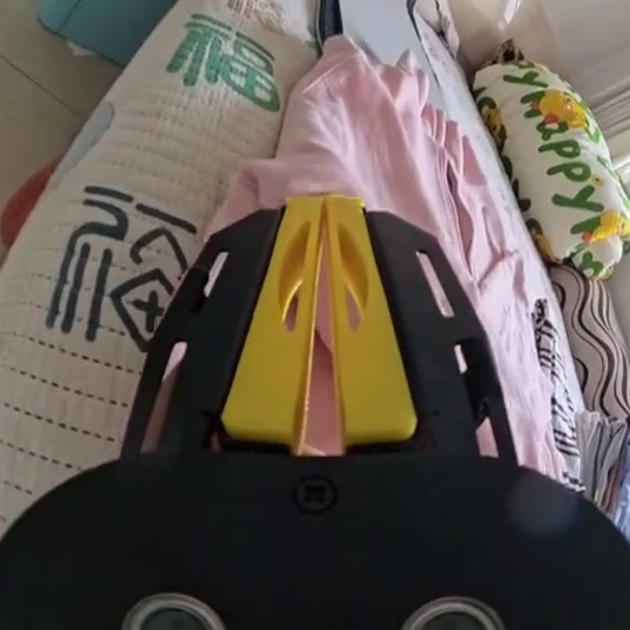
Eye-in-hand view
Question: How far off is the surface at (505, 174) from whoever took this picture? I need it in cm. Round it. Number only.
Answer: 157

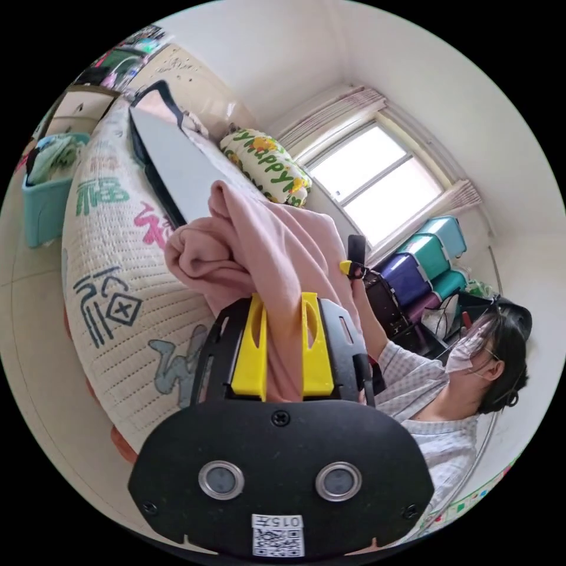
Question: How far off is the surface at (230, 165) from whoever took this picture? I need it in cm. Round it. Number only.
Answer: 115

